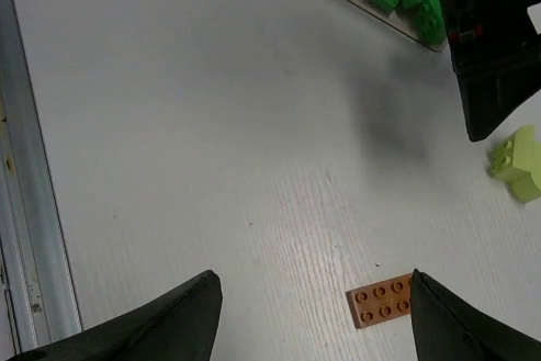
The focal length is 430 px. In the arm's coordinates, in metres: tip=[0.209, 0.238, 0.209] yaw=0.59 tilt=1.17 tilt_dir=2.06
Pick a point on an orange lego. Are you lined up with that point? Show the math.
Orange lego: pixel (380, 302)
Where the gripper would land if it went straight down: (263, 321)
Offset right in the image ≈ 0.092 m
Offset up in the image ≈ 0.017 m
Image right, in the arm's axes = (cos(yaw), sin(yaw)) = (cos(0.59), sin(0.59)) = (0.831, 0.556)
Image up, in the arm's axes = (-sin(yaw), cos(yaw)) = (-0.556, 0.831)
Move = offset right * image right + offset up * image up = 0.092 * (0.831, 0.556) + 0.017 * (-0.556, 0.831) = (0.067, 0.065) m
New position = tip + move = (0.209, 0.238) + (0.067, 0.065) = (0.276, 0.303) m
Length of the move = sqrt(0.067^2 + 0.065^2) = 0.093 m
Lined up (within 0.02 m)? 0.093 >= 0.02, so no
